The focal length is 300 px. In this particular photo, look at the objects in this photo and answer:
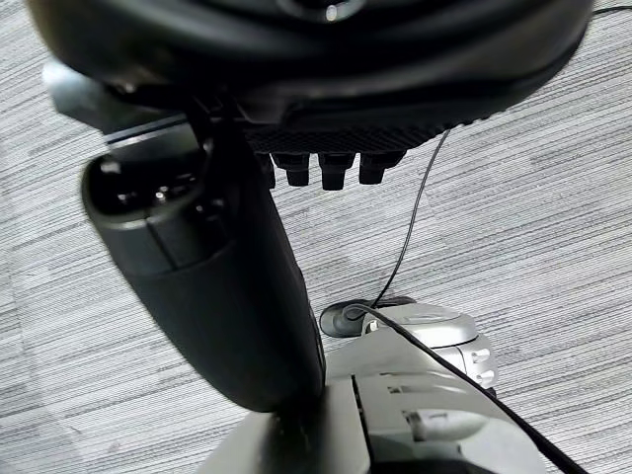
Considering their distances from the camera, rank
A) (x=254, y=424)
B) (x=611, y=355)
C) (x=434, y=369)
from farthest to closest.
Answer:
(x=611, y=355) > (x=434, y=369) > (x=254, y=424)

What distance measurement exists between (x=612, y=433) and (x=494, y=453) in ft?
2.553

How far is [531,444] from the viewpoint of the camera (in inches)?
3.85

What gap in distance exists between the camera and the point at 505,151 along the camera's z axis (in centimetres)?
61.0

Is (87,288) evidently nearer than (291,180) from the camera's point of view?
No

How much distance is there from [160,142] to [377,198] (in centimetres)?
61.4

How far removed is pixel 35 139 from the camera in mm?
785

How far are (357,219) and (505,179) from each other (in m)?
0.307

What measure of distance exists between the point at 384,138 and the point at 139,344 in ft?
2.611

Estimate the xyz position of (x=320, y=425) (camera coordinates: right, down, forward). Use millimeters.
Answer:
(2, 54, 90)

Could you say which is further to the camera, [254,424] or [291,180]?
[291,180]

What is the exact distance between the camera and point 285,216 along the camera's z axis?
667 mm

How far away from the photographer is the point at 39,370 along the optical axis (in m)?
0.733

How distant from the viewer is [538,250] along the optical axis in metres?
0.595

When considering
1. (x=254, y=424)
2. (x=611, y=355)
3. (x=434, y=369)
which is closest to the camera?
(x=254, y=424)

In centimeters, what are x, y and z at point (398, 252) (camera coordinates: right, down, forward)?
(17.8, 1.2, 62.8)

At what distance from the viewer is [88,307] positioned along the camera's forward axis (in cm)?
72.5

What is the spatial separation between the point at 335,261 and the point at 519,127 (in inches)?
18.29

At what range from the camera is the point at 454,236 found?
614mm

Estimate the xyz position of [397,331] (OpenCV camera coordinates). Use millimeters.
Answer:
(64, 65, 229)

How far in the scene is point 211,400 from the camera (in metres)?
0.668

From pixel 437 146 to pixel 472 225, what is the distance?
0.587 ft
